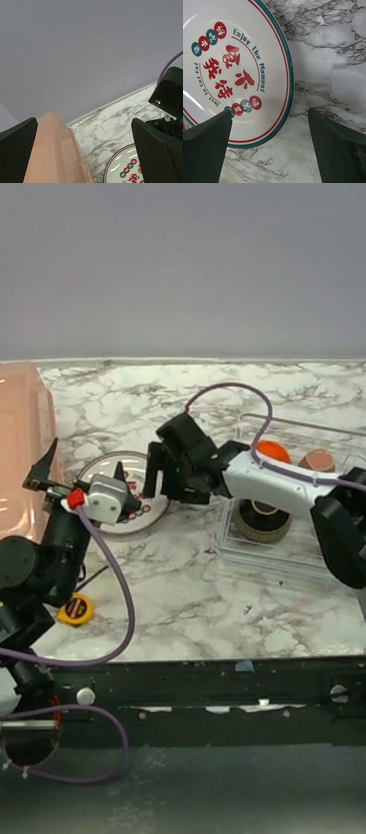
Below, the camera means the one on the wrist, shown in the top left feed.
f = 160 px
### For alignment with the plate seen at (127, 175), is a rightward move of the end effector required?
yes

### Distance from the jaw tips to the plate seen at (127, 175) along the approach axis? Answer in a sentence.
Along where the gripper points, the separation between its tips and the plate seen at (127, 175) is 4.7 centimeters.

